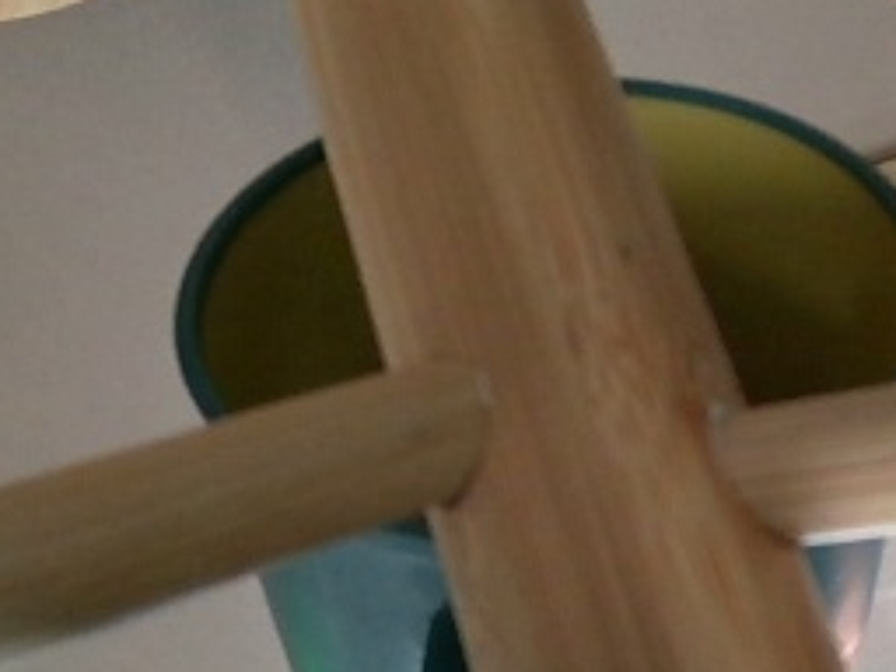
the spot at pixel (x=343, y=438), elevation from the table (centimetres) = 23.8
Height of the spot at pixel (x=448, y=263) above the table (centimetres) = 22.5
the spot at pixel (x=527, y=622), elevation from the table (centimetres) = 25.1
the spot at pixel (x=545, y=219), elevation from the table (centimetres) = 22.5
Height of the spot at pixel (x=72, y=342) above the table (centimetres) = 0.0
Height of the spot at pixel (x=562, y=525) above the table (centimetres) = 24.6
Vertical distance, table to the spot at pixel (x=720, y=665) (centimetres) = 25.8
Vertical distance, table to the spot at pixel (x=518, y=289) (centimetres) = 23.0
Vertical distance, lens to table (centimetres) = 27.9
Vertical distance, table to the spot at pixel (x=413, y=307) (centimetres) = 22.7
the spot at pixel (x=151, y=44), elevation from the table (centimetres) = 0.0
